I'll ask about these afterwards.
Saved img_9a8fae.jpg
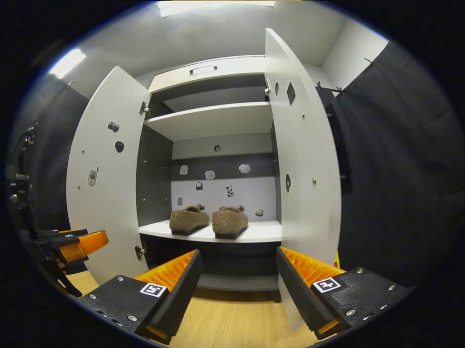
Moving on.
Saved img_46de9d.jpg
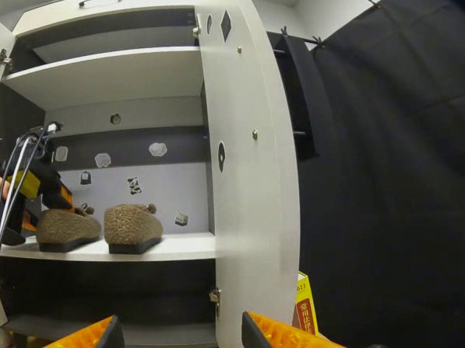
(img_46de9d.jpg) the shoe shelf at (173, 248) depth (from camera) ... 0.44 m
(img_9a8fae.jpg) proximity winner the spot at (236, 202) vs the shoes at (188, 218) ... the shoes at (188, 218)
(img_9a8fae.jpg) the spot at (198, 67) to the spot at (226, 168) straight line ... 0.55 m
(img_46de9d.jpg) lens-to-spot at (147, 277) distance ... 0.59 m
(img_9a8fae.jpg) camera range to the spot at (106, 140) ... 0.31 m
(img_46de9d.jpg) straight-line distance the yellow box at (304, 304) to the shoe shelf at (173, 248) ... 0.31 m
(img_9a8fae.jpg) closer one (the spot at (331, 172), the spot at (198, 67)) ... the spot at (331, 172)
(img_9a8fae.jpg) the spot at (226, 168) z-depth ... 0.73 m
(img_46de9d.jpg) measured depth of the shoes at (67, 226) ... 0.36 m
